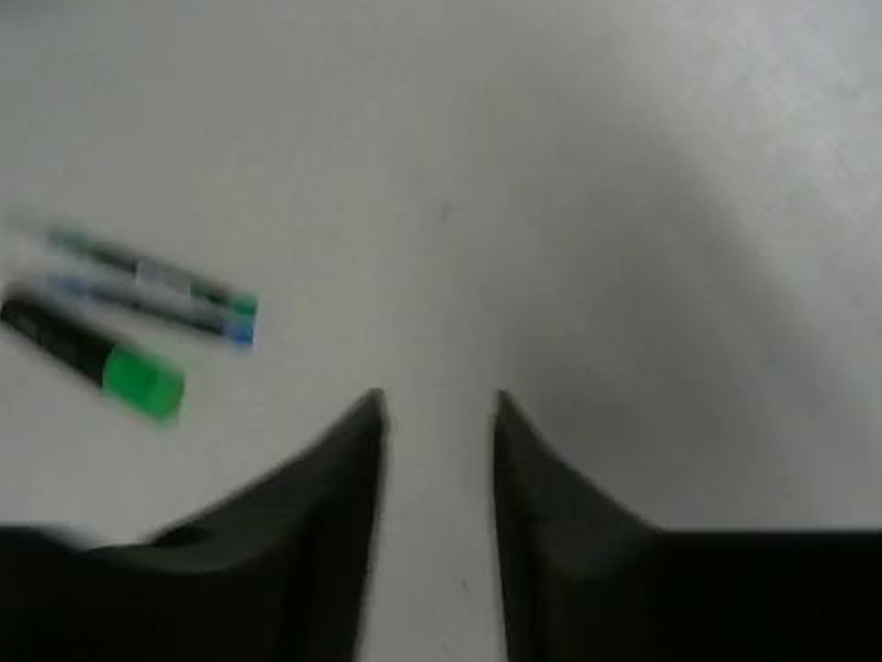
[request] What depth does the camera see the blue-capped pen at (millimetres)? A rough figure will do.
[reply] The depth is 329 mm.
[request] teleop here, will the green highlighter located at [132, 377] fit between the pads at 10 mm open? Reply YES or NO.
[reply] NO
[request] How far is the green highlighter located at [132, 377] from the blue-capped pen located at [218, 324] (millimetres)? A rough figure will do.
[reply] Around 49 mm.
